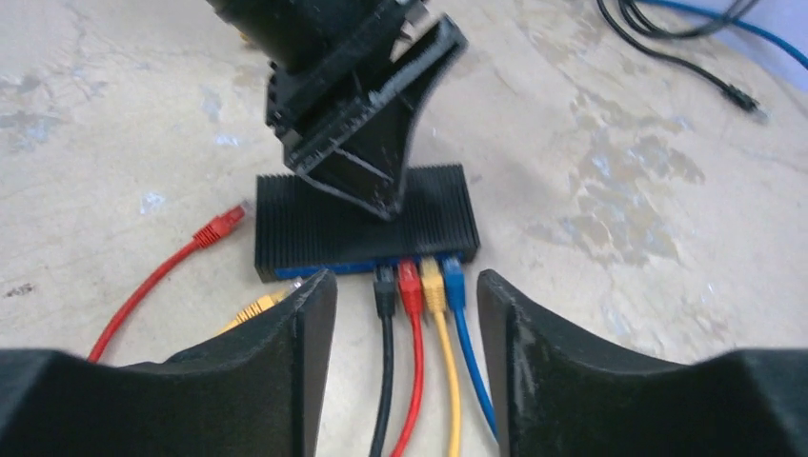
axial distance tip to the red plug @ [411, 292] (cm)	6.6
L/R offset from the jaws to the yellow plug @ [430, 270] (cm)	1.4 to the right
fingertips to the yellow plug @ [430, 270] along approach axis (cm)	8.1
lateral correction for the ribbed black box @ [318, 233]	left
